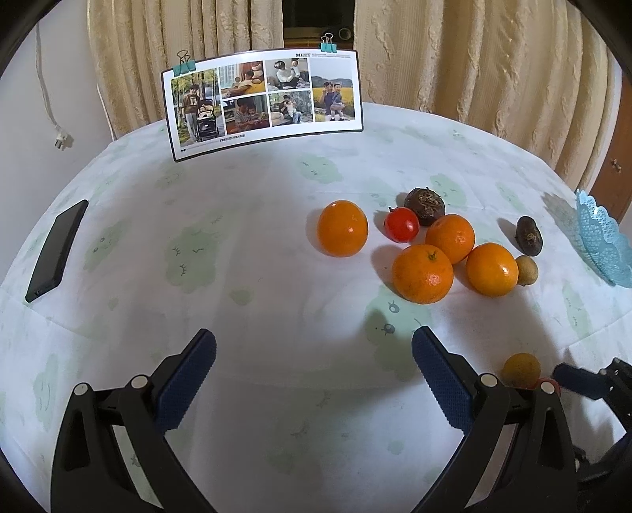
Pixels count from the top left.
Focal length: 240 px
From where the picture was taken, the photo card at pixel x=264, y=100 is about 11 inches away.
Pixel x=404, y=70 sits 19 inches from the camera.
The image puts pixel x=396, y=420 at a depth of 4 inches.
